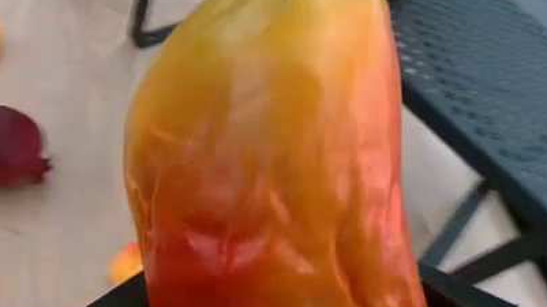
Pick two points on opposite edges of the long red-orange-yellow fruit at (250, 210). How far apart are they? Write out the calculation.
Actual size ≈ 4.6 cm
Opposite edges: (135, 224), (402, 193)
Size in pixels = √((402 − 135)² + (224 − 193)²) = 269 px
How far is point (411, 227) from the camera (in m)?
0.374
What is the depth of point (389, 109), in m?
0.072
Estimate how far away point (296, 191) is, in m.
0.066
